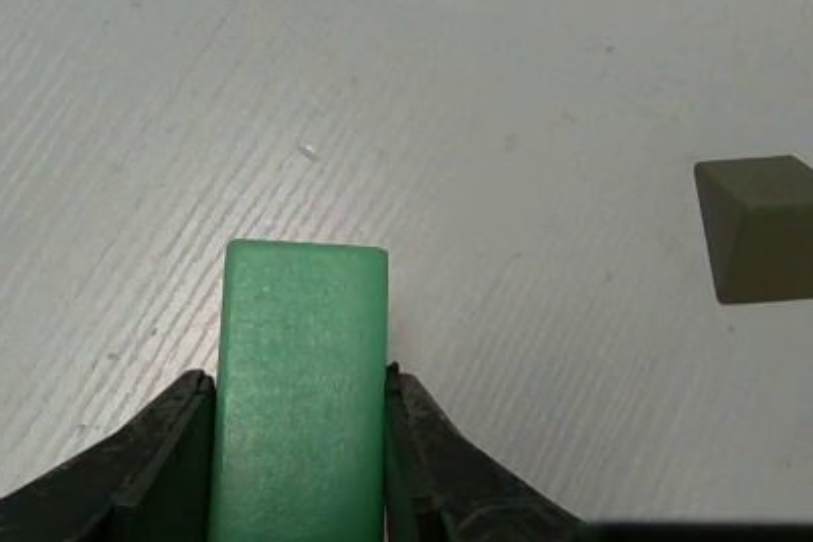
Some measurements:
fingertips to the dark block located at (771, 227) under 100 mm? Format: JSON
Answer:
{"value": false}
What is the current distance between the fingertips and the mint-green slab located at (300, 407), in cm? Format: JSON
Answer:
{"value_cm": 1.2}
